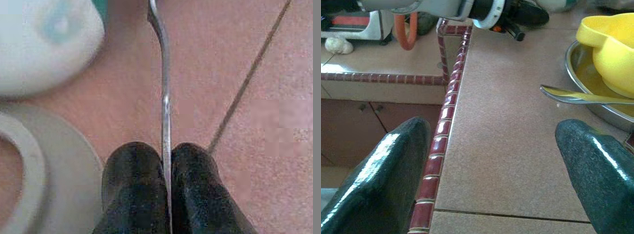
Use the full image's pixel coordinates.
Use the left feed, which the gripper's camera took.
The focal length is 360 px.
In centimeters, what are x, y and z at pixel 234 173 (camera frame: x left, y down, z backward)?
(-2.5, 1.8, -11.6)

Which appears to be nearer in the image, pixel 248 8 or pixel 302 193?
pixel 302 193

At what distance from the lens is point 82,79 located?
0.471 ft

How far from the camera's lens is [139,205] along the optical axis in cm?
6.7

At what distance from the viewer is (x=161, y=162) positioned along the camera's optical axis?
0.343 feet

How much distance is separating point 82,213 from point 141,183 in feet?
0.12

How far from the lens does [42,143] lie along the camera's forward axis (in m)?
0.12

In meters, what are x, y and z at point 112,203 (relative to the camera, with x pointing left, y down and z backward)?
(0.009, 0.018, -0.074)

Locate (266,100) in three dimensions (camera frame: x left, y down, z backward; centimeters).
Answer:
(-4.2, -0.6, -13.8)

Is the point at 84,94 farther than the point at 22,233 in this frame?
Yes

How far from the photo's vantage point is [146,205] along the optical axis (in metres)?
0.07

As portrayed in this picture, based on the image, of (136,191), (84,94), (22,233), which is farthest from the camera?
(84,94)

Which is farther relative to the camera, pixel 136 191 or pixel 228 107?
pixel 228 107

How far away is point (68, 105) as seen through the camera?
0.14 metres

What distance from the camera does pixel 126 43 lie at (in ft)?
0.52

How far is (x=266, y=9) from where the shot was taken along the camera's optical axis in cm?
17.8

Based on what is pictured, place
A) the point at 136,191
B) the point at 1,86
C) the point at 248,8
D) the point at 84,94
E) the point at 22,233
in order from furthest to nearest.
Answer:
the point at 248,8 > the point at 84,94 > the point at 1,86 > the point at 22,233 > the point at 136,191

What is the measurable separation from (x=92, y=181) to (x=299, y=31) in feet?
0.38

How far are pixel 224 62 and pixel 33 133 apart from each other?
3.24 inches

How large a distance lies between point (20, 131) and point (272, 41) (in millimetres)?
113

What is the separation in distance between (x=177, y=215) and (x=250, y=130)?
0.06 m

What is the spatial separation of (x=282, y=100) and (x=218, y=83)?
0.083 feet

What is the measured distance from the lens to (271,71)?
0.488ft
